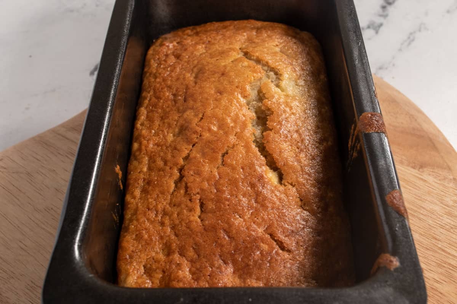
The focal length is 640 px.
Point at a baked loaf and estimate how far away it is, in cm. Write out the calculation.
Position in the image: (234, 164)
Edge pixels: (232, 284), (238, 22)
Span in the image = √((238 - 232)² + (284 - 22)²) = 262 px
True span ≈ 14.5 cm
Depth = focal length × true span / span in the image = 640 × 14.5 / 262 = 35.4 cm
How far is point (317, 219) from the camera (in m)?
0.337
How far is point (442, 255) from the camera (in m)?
0.367
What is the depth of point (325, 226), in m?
0.336
